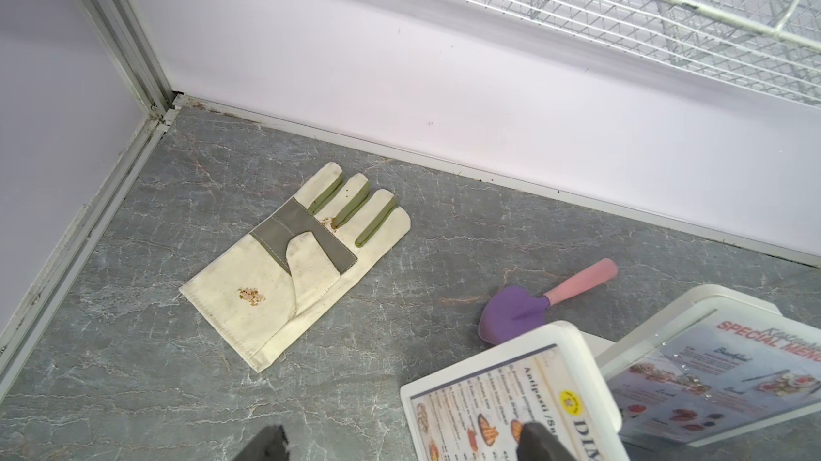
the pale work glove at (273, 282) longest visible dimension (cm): 24.3
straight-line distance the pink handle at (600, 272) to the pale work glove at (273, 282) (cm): 41.5
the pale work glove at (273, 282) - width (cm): 13.3
